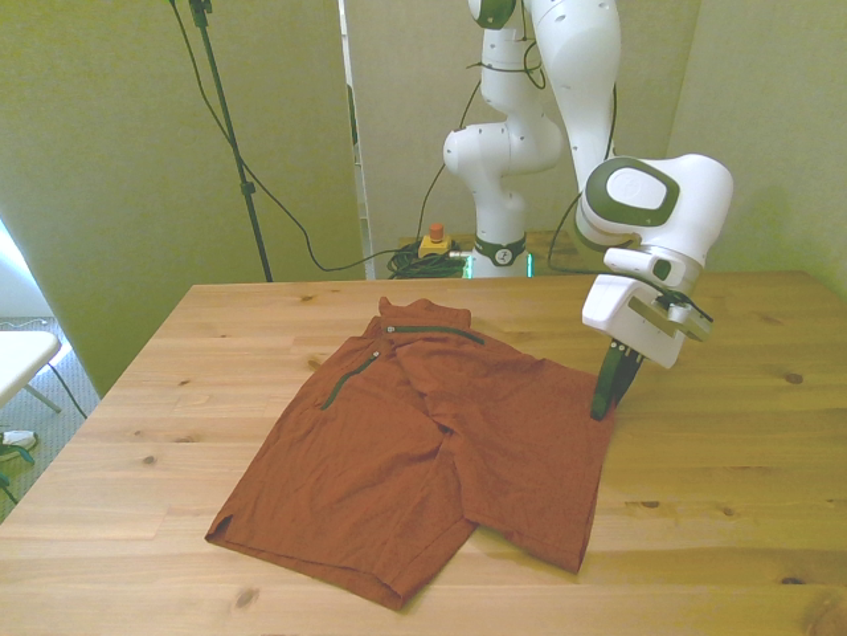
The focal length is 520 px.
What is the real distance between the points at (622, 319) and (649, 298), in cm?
5.2
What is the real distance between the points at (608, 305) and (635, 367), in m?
0.124
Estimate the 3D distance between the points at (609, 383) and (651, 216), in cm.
21.0
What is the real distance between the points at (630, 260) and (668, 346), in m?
0.159
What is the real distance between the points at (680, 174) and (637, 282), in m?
0.159
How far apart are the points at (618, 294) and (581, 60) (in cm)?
32.5
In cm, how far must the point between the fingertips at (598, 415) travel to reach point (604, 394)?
3.2
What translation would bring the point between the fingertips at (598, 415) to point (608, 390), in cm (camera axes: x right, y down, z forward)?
0.6, -3.5, -1.6
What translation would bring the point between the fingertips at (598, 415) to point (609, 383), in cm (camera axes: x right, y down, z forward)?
0.8, -4.3, -1.7
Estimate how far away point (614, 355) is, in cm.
64.9
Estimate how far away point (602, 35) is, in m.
0.664
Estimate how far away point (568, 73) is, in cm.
69.8
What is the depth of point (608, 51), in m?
0.677
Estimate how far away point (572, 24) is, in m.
0.665
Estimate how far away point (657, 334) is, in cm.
66.3
